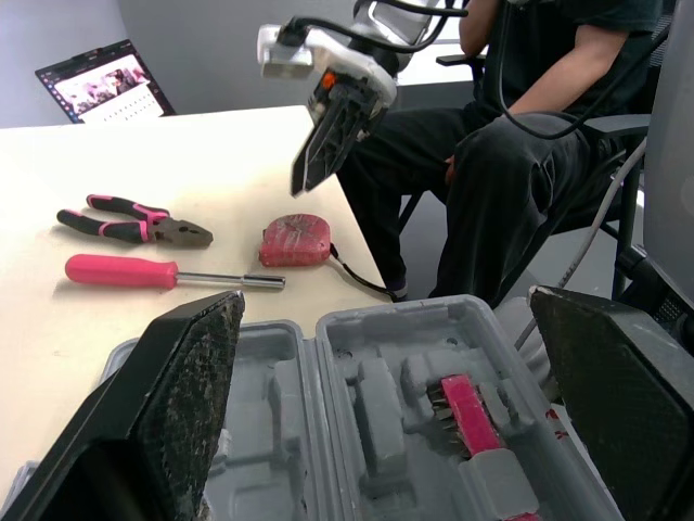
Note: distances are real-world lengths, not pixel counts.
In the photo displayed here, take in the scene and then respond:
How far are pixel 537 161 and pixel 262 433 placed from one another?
2.121 feet

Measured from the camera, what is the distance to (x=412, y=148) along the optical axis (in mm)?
999

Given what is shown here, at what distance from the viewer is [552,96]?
0.87 metres

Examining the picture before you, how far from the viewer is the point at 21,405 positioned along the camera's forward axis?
0.25 meters

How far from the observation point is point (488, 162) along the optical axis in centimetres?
71.7

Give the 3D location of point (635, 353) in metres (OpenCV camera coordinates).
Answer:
(0.046, 0.015, 0.067)

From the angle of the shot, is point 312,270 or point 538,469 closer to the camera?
point 538,469

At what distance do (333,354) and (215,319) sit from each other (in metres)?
0.19

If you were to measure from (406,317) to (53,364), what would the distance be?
0.23 meters

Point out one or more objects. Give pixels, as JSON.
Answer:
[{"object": "seated person", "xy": [521, 142]}]

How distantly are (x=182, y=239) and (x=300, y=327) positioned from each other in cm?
14.6

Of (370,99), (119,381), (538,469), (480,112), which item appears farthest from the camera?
(480,112)

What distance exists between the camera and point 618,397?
71mm

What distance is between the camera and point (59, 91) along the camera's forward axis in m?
0.81

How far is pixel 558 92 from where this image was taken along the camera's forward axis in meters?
0.87

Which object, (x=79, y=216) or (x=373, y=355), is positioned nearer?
(x=373, y=355)

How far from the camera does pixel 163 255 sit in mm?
362

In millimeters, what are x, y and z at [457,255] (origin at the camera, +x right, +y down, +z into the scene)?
(202, -7, 807)
